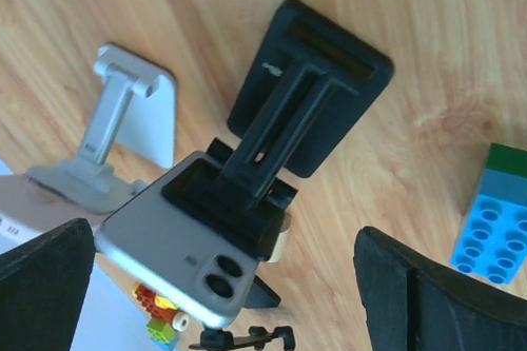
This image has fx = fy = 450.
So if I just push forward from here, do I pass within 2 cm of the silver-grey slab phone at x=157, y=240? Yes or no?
No

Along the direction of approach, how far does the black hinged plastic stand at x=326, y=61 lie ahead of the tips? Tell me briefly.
Around 10.2 cm to go.

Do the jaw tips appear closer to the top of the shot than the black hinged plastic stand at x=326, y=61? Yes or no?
No.

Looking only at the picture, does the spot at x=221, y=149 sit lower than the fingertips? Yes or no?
No.

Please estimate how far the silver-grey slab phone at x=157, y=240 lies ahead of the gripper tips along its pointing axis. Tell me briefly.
2.3 cm forward.

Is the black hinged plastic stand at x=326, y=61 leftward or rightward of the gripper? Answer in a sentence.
For the black hinged plastic stand at x=326, y=61, it's right.

